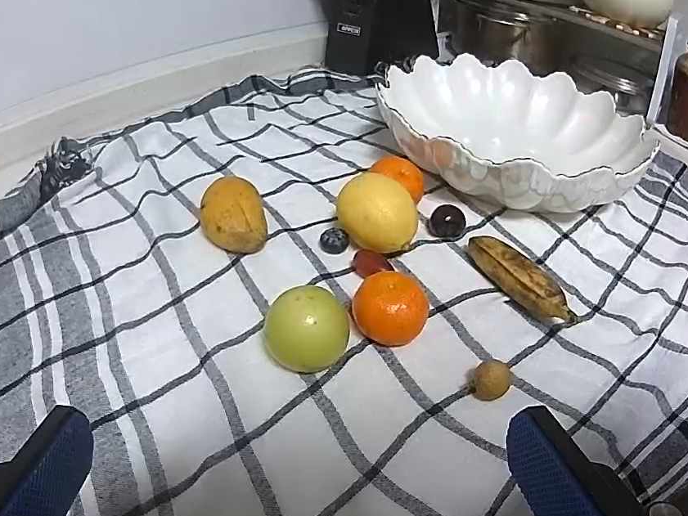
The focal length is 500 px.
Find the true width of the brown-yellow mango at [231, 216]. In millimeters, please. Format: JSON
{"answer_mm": 49}
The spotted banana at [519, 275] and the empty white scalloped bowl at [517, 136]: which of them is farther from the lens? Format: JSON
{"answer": "empty white scalloped bowl"}
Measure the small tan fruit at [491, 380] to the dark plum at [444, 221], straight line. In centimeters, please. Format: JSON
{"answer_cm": 14.9}
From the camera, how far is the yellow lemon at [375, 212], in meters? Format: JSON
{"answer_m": 0.342}
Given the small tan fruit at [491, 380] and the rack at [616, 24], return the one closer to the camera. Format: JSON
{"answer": "small tan fruit"}
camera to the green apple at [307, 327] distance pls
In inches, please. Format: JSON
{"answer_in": 10.6}
